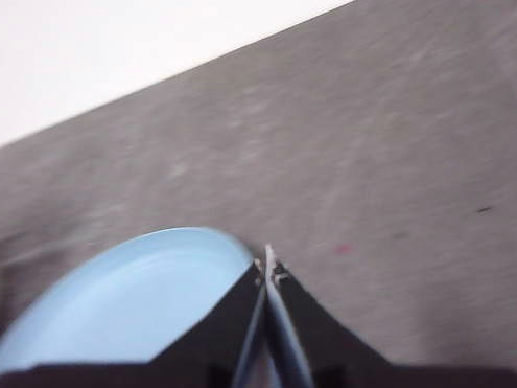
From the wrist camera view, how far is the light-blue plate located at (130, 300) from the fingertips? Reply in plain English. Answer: Around 9.4 in to the light-blue plate.
